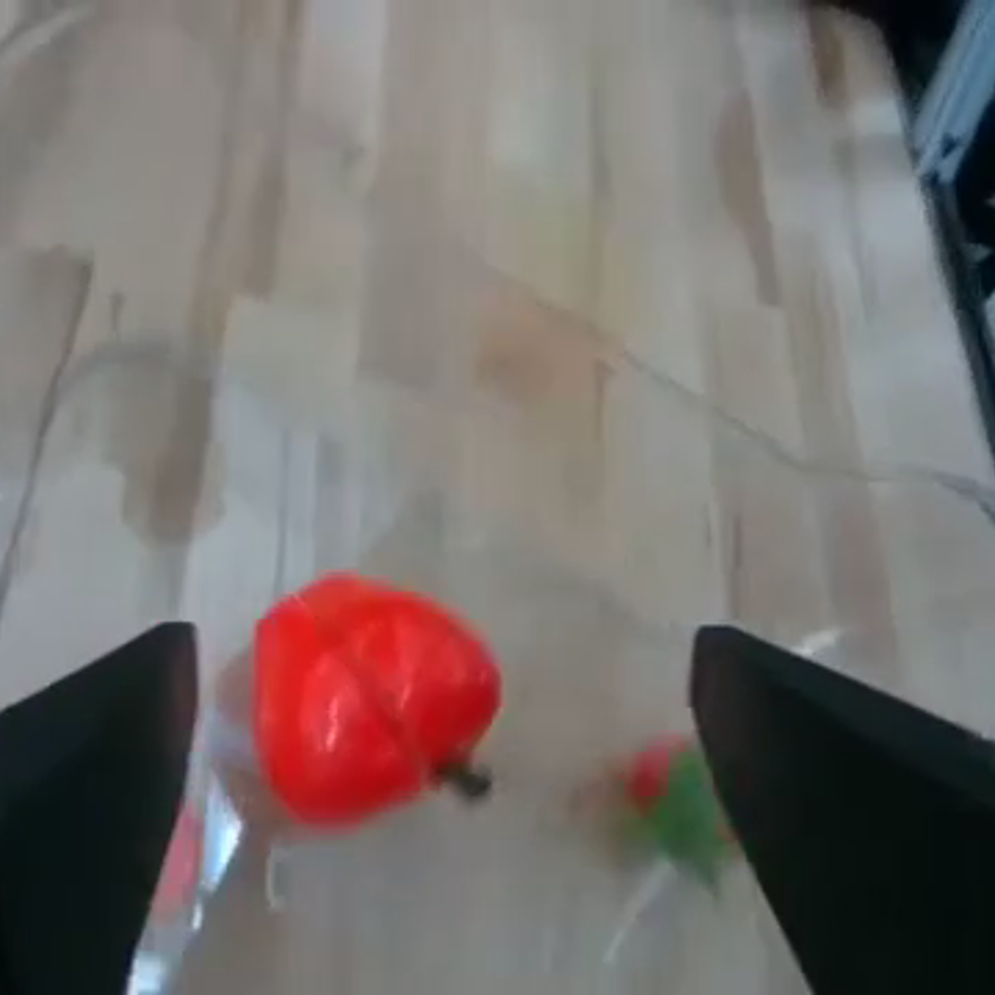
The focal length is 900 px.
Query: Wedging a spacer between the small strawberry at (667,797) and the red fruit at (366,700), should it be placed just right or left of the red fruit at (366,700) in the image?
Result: right
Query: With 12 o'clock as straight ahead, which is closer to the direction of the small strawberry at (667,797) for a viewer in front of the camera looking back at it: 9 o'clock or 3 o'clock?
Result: 9 o'clock
